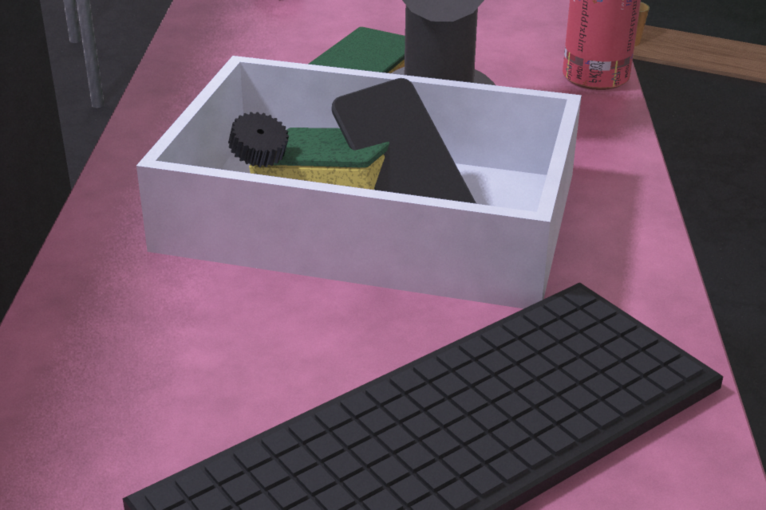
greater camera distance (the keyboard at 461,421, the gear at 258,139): the gear
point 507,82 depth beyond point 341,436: 44.6 cm
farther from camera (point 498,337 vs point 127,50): point 127,50
